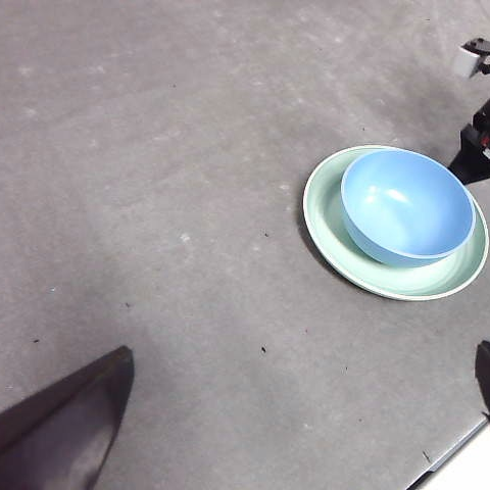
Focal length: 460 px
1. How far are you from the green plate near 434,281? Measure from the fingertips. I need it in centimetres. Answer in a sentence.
The straight-line distance between the gripper tips and the green plate near 434,281 is 37.2 cm.
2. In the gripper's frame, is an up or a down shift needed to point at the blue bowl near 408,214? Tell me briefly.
The gripper should go down.
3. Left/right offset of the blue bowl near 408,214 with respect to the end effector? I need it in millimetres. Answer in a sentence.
Measured left/right from the fingertips, the blue bowl near 408,214 sits 110 mm to the right.
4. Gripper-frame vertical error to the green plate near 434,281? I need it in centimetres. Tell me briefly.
It's 12.9 cm down.
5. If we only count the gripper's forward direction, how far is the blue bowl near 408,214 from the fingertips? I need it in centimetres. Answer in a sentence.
Counting only the direction the gripper points, the blue bowl near 408,214 is ahead of the jaw tips by 38.0 cm.
